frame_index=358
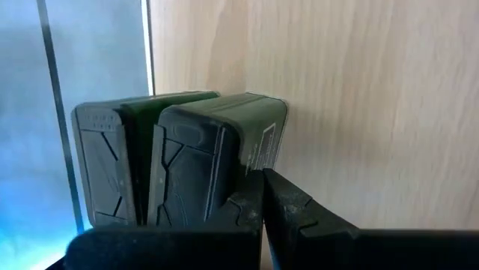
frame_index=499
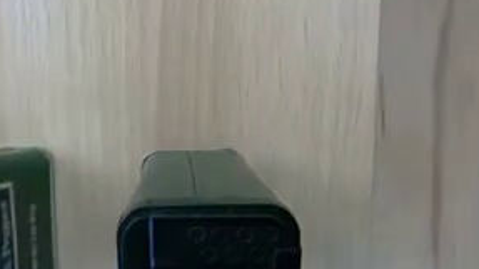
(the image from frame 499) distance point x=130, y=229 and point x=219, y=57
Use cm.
It comes to 10.0 cm.
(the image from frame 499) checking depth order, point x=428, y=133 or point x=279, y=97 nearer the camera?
The closer one is point x=279, y=97.
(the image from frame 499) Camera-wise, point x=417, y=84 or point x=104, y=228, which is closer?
Closer: point x=104, y=228
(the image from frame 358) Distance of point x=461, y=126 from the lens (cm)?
I'd estimate 11.9 cm.
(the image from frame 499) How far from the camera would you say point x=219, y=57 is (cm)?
Roughly 17.6 cm from the viewpoint.
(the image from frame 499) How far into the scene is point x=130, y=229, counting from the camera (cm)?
Looks like 8.5 cm.
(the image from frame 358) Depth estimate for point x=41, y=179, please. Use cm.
181.4 cm, roughly.
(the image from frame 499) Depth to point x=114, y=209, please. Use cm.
Point x=114, y=209 sits about 18.3 cm away.
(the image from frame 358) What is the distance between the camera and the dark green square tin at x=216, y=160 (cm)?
I'd estimate 8.4 cm.
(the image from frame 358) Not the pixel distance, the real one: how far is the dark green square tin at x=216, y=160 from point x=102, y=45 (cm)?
152.9 cm
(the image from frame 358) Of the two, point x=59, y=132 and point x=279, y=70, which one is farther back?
I think point x=59, y=132.
